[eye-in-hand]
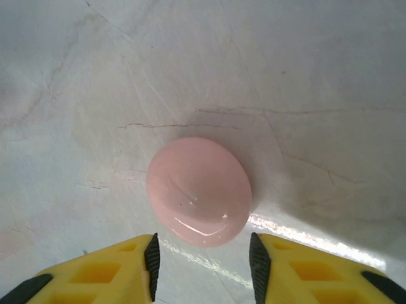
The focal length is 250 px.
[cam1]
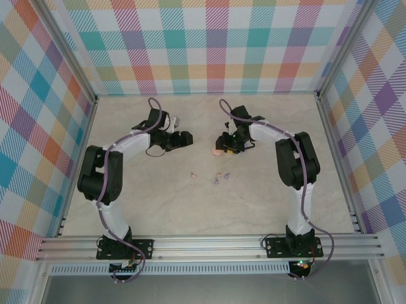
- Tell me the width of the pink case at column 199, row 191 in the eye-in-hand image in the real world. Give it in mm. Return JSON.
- {"answer_mm": 47}
